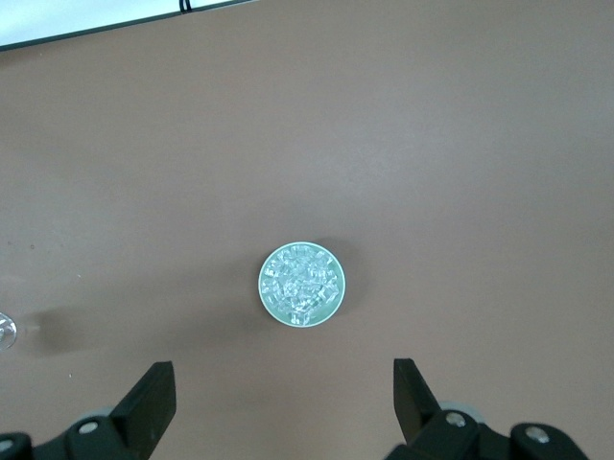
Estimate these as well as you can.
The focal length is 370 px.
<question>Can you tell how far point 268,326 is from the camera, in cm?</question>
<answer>I'd say 63.2 cm.</answer>
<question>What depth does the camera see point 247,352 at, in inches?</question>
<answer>25.0 in or so.</answer>
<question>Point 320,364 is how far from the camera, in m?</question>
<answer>Its depth is about 0.635 m.</answer>
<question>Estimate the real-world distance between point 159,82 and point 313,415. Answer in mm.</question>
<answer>Roughly 620 mm.</answer>
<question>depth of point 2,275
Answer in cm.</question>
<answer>Close to 63.5 cm.</answer>
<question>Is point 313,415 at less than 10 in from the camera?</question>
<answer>no</answer>
